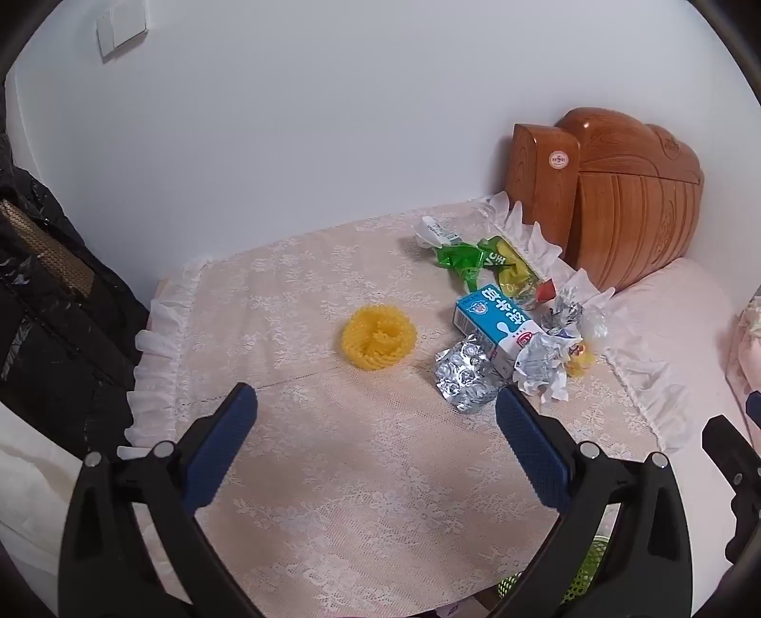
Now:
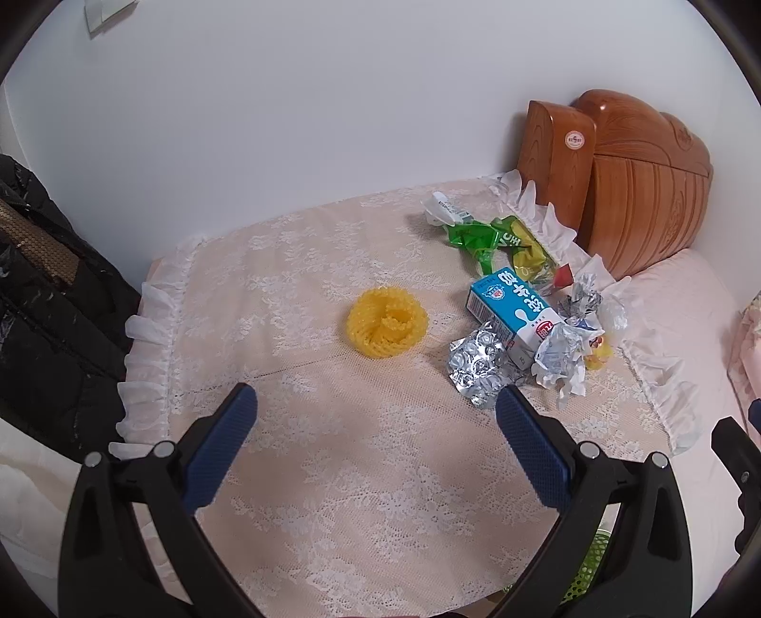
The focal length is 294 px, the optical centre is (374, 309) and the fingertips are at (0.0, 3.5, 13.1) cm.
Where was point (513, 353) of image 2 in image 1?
[496, 363]
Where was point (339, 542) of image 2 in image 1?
[334, 539]
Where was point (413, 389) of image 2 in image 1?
[403, 398]
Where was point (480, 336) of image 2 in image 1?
[465, 348]
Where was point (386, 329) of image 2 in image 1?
[377, 343]
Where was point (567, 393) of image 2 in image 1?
[549, 398]
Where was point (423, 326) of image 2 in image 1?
[411, 340]
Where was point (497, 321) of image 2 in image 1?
[480, 333]
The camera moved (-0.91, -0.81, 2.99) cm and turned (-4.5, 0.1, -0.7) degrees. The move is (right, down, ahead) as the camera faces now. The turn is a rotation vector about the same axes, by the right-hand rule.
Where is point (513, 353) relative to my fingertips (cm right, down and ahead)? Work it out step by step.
In image 1: (496, 363)
Lens distortion: too large to triangulate
Estimated depth ≈ 28.6 cm
Right of the camera ≈ 14.8 cm
Down from the camera ≈ 4.7 cm
Offset = (right, down, depth) - fingertips = (14.8, 4.7, 28.6) - (0.0, 3.5, 13.1) = (14.8, 1.2, 15.5) cm
Between the fingers? no
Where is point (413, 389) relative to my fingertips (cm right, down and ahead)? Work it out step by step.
In image 1: (403, 398)
Lens distortion: small
Without the rotation = (403, 398) rotated by (4.5, -0.1, 0.7) degrees = (401, 374)
Disparity in y = 374 - 389 = -15 px
Pixels from centre = 374 - 309 = 65 px
Depth = (focal length × move down - pixels from centre × move ahead) / disparity = (294 × (-0.81) - 65 × 2.99) / (-15) = (-238.14 - 194.35) / (-15) = -432.49 / (-15) = 28.8 cm
Right of the camera ≈ 3.9 cm
Down from the camera ≈ 8.1 cm
Offset = (right, down, depth) - fingertips = (3.9, 8.1, 28.8) - (0.0, 3.5, 13.1) = (3.9, 4.6, 15.7) cm
Between the fingers? no
